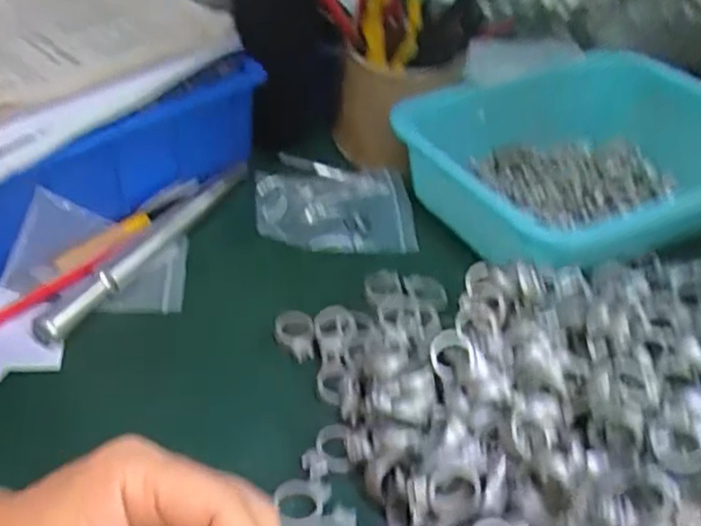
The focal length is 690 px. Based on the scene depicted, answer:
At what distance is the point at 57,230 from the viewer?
19.53 inches

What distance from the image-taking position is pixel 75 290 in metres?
0.46

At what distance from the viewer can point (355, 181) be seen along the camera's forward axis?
60.1 centimetres

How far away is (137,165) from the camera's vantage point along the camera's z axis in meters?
0.54

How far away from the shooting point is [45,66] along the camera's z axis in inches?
23.04

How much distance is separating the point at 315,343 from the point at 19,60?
0.39 metres

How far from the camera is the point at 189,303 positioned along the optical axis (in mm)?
496

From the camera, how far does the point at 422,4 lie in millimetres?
480

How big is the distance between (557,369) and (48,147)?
35.7cm

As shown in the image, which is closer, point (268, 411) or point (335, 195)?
point (268, 411)

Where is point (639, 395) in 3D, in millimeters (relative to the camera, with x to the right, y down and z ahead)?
(157, 73, 399)

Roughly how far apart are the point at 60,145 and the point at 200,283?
0.462 feet

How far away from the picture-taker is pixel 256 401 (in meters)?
0.49

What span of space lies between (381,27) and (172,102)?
0.17 m

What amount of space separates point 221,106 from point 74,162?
0.13m

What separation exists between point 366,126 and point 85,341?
1.076ft

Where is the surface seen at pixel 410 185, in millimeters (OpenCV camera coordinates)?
(45, -59, 553)

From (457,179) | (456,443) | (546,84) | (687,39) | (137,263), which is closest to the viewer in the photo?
(456,443)

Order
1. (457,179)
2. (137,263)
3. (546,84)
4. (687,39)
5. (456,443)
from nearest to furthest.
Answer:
(456,443) → (137,263) → (457,179) → (546,84) → (687,39)

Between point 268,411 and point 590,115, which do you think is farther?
point 590,115

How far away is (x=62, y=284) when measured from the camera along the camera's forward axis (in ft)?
1.52

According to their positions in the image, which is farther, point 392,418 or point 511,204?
point 511,204

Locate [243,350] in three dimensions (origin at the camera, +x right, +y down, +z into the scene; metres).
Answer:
(-0.077, 0.062, 0.484)
